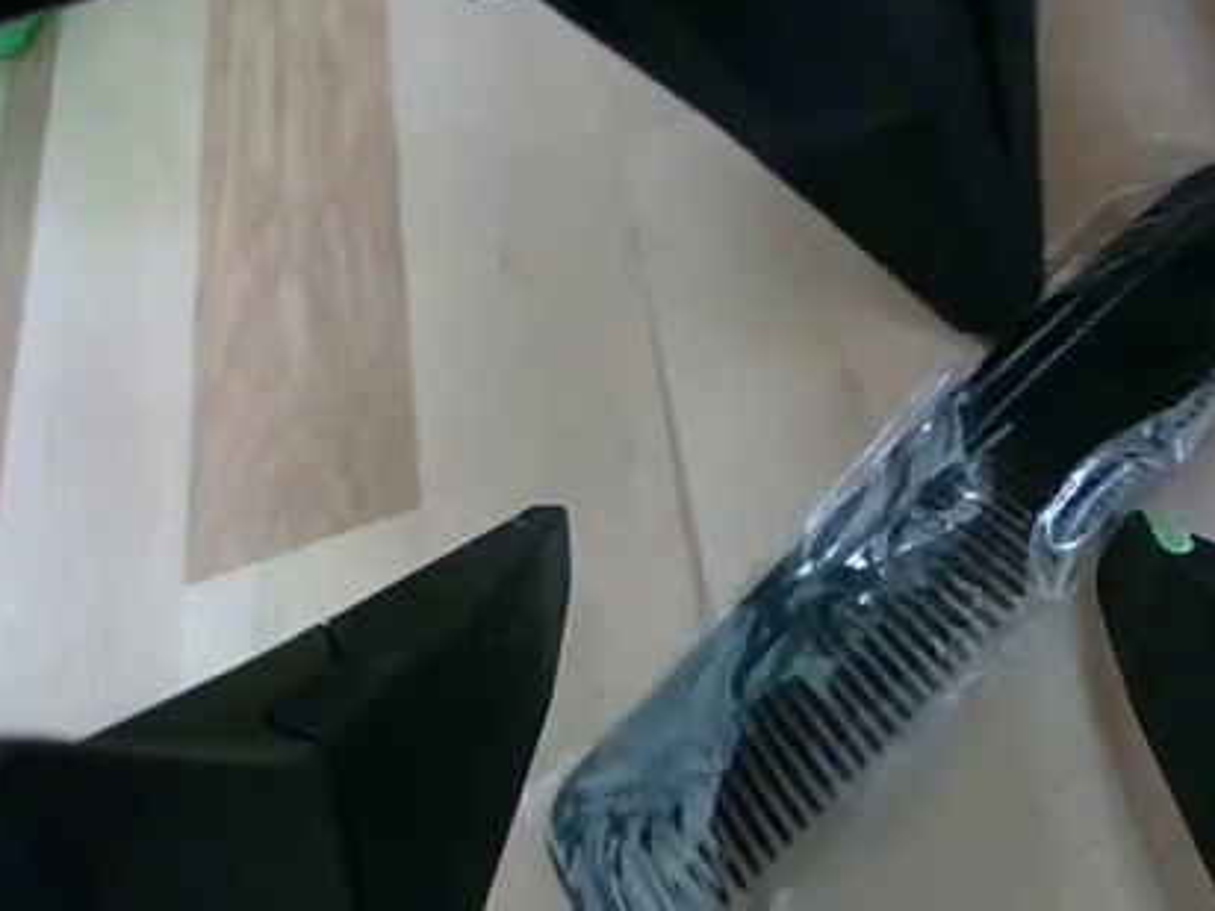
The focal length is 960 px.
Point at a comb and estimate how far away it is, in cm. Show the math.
Location: (959, 523)
Opposite edges: (861, 467), (1014, 622)
Span in the image = √((1014 − 861)² + (622 − 467)²) = 218 px
Real span ≈ 2.7 cm
Distance = focal length × real span / span in the image = 960 × 2.7 / 218 = 11.9 cm
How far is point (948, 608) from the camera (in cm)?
11.5
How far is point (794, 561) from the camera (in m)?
0.12
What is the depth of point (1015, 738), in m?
0.11
